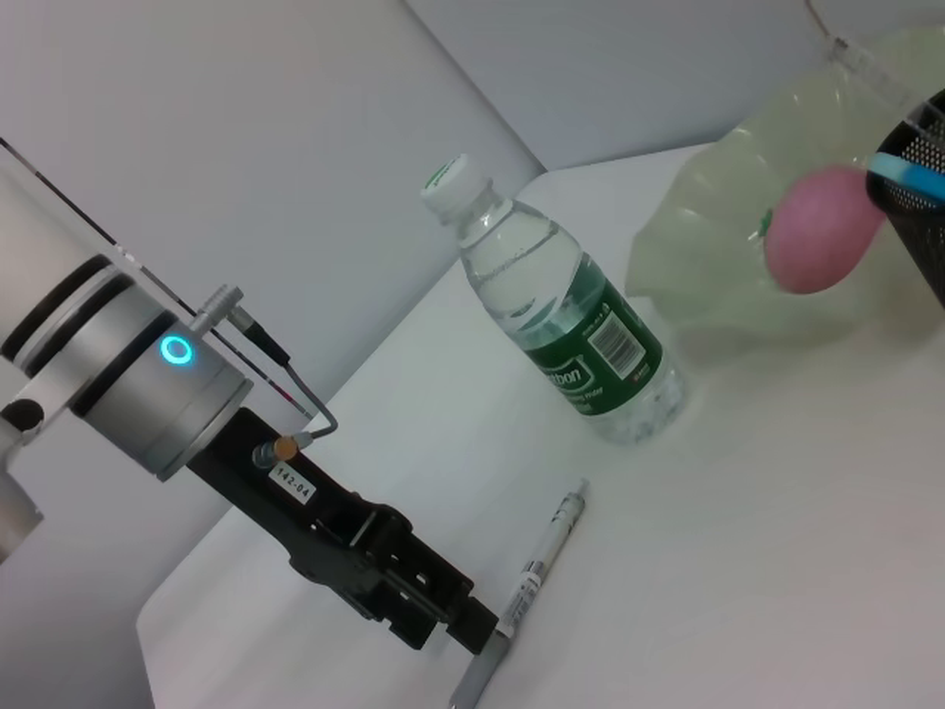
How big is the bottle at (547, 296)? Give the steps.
Physical size ≈ 17.9 cm
Edge pixels: (440, 170), (661, 428)
Apparent size = √((661 - 440)² + (428 - 170)²) = 340 px
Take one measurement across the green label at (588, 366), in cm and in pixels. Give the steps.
Physical size ≈ 5.6 cm
Edge pixels: (559, 391), (642, 321)
Apparent size = √((642 - 559)² + (391 - 321)²) = 109 px
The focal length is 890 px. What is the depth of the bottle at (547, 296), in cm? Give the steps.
Depth = focal length · physical size / apparent size = 890 · 17.9 / 340 = 46.9 cm
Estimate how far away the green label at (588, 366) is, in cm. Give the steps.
Depth = focal length · physical size / apparent size = 890 · 5.6 / 109 = 45.7 cm
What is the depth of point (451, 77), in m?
0.891
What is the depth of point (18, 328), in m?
0.345
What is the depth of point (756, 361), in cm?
46.6
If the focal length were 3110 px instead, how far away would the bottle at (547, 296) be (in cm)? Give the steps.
Depth = focal length · physical size / apparent size = 3110 · 17.9 / 340 = 163.7 cm
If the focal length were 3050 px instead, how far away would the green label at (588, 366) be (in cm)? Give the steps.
Depth = focal length · physical size / apparent size = 3050 · 5.6 / 109 = 156.7 cm
